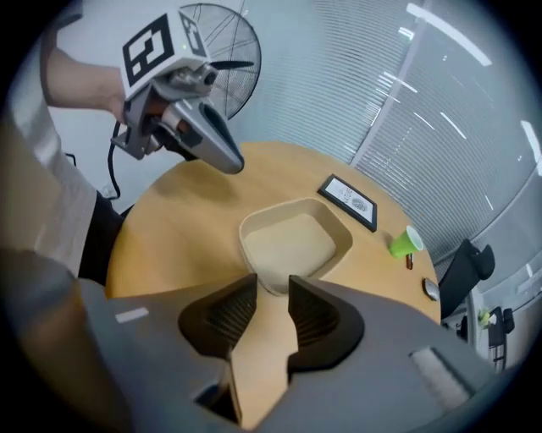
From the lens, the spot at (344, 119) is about 54.9 cm away.
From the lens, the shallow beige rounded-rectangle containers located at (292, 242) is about 22.7 cm away.
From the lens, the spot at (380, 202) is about 43.4 cm away.
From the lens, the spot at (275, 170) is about 38.5 cm away.
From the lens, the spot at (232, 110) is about 64.3 cm away.
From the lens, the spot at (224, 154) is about 12.9 cm away.
